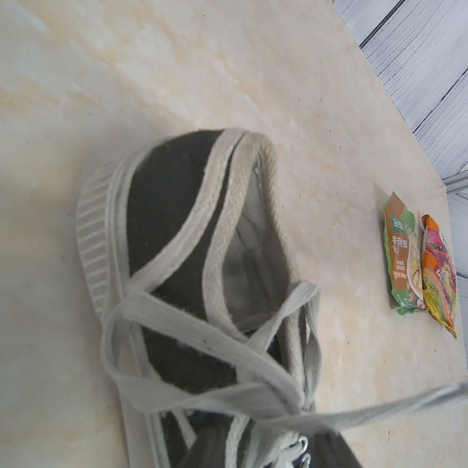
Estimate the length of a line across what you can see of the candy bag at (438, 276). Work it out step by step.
Actual span: about 15.4 cm
Edge pixels: (435, 222), (442, 324)
Apparent span = sqrt((442 - 435)^2 + (324 - 222)^2) = 102 px
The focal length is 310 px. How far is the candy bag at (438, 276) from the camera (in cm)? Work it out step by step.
Distance from the camera = focal length * actual span / apparent span = 310 * 15.4 / 102 = 46.8 cm
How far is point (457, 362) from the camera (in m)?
0.558
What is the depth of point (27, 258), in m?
0.124
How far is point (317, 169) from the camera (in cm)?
30.8
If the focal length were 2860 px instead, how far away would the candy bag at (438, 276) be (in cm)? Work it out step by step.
Distance from the camera = focal length * actual span / apparent span = 2860 * 15.4 / 102 = 431.8 cm
